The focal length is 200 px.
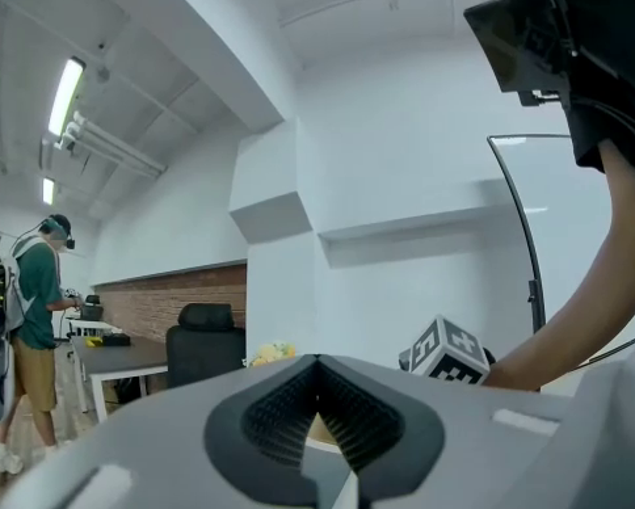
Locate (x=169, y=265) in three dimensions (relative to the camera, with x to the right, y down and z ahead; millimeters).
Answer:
(-1295, 90, 1515)

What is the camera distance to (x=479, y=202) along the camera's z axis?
71.1 centimetres

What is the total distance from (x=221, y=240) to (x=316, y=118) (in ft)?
3.44

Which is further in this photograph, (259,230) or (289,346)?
(259,230)

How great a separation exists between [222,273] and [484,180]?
1685 millimetres

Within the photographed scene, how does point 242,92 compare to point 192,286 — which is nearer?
point 242,92

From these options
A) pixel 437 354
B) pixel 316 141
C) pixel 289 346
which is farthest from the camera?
pixel 316 141

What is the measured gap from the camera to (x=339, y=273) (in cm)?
104.9

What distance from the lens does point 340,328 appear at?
3.208ft

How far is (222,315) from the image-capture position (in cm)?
111.9

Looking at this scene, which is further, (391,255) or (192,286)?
(192,286)

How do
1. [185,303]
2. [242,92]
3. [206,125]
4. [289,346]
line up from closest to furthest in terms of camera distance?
[289,346] → [242,92] → [185,303] → [206,125]

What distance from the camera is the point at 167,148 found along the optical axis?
2122mm

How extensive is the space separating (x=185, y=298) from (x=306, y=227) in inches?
53.28

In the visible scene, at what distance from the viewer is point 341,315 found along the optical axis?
99.2 cm

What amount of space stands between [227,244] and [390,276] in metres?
1.02

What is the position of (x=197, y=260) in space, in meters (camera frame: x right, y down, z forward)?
(-0.895, 0.040, 1.356)

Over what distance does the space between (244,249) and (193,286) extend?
0.76 m

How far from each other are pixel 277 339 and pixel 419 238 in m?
0.85

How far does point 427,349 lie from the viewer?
0.20m

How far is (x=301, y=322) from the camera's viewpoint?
2.826 feet

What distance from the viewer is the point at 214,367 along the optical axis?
3.247 feet

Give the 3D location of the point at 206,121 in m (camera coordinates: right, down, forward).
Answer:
(-1.266, -1.545, 1.887)
